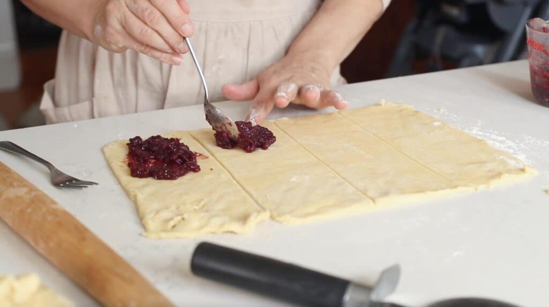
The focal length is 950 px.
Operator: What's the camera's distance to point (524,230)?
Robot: 88.2 cm
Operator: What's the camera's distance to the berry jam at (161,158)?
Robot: 97.6 cm
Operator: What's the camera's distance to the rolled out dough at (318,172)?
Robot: 96.8 cm
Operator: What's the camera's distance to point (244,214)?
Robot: 88.8 cm
